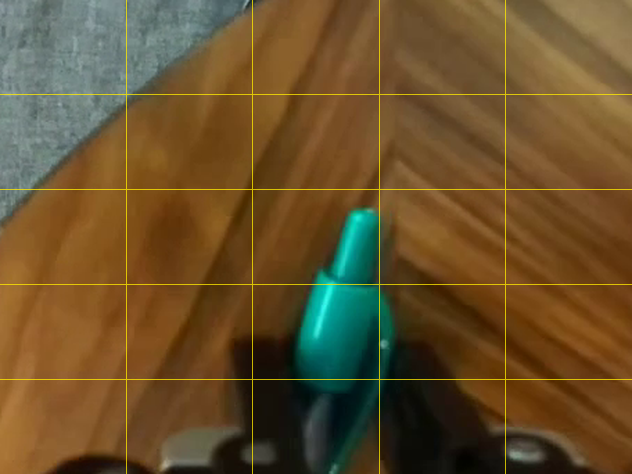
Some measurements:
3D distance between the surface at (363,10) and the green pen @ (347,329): 4.9 centimeters.
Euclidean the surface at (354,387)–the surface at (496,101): 5.0 centimeters.
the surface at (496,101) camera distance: 16.3 centimeters.
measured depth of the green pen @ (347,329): 16.3 centimeters.
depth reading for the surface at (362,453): 18.0 centimeters.
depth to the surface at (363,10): 15.3 centimeters.
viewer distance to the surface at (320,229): 16.4 centimeters.
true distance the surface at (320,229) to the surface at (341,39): 3.0 centimeters.
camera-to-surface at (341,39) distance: 15.4 centimeters.
